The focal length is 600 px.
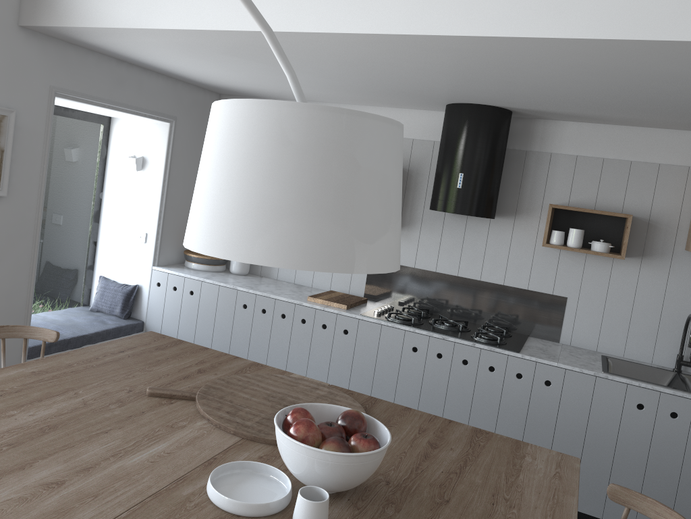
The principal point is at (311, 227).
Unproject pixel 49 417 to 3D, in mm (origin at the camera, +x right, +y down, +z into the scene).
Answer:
(-774, 564, 1769)

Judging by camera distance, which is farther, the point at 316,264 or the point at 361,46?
the point at 361,46

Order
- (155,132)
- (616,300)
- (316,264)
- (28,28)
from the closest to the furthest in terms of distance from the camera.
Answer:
(316,264)
(28,28)
(616,300)
(155,132)

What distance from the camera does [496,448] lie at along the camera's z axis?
201 cm

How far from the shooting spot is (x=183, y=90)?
449cm

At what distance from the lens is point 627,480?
314 centimetres

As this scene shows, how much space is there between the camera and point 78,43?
11.4 feet

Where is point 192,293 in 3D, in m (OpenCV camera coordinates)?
(-0.99, 0.55, 5.01)

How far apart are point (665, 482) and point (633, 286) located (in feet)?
3.66

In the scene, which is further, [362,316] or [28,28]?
[362,316]

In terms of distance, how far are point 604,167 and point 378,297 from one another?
171 cm

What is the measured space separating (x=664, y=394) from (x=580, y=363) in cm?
43

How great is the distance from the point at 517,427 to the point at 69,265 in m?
3.34

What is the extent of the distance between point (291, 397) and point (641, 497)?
1.12 meters

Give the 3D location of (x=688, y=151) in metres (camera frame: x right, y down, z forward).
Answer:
(2.22, -0.45, 3.51)

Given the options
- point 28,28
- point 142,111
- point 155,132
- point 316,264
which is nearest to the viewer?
point 316,264

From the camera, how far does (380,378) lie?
373 cm

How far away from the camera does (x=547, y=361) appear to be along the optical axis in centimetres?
331

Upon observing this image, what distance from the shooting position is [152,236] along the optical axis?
4.50 meters

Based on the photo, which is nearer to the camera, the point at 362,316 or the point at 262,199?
the point at 262,199

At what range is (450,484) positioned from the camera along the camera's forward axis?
5.60 ft

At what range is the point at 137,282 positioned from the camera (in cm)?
457

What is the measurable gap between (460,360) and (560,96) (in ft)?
5.15
